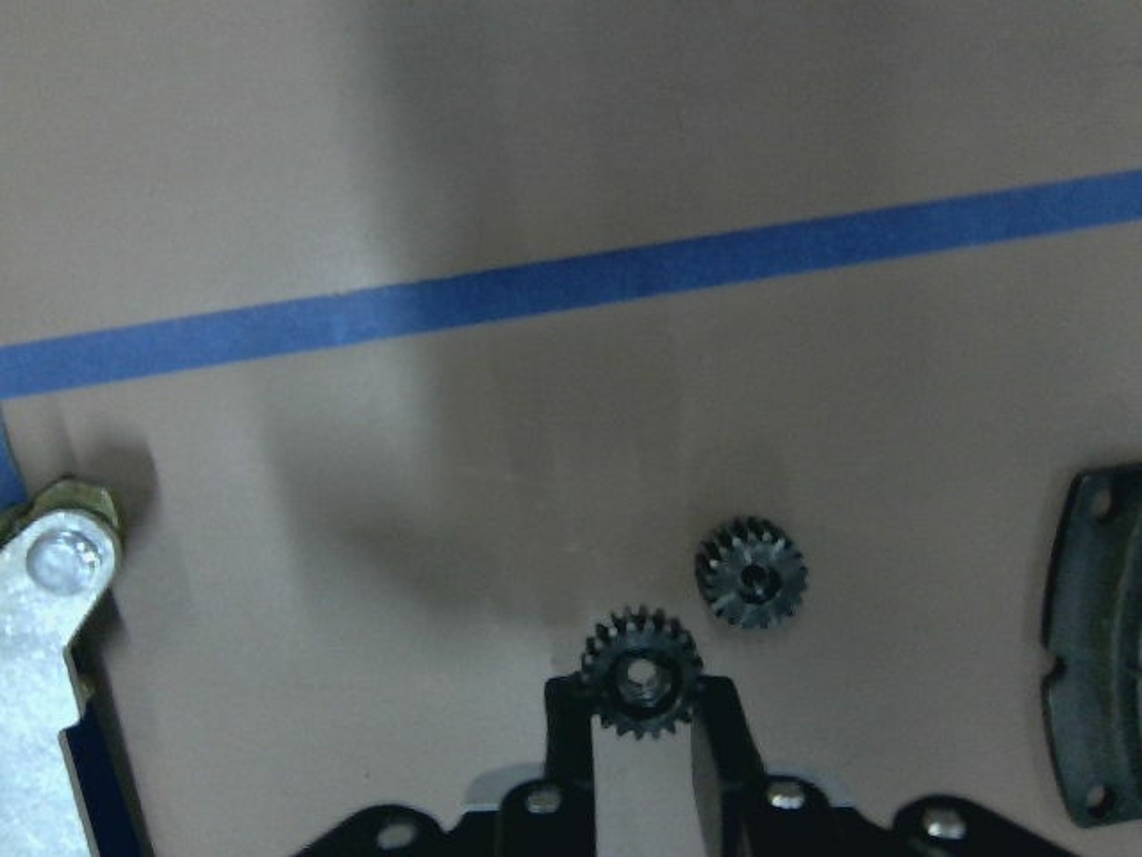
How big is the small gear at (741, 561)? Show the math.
Actual span ≈ 2.4 cm
Edge pixels: (716, 529), (784, 616)
Span in pixels = sqrt((784 - 716)^2 + (616 - 529)^2) = 110 px
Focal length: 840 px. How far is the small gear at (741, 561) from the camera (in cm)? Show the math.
Depth = focal length * actual span / span in pixels = 840 * 2.4 / 110 = 18.3 cm
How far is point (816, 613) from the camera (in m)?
0.196
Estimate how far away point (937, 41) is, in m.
0.164
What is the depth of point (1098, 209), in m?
0.174
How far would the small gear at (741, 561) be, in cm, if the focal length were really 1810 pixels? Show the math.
Depth = focal length * actual span / span in pixels = 1810 * 2.4 / 110 = 39.5 cm
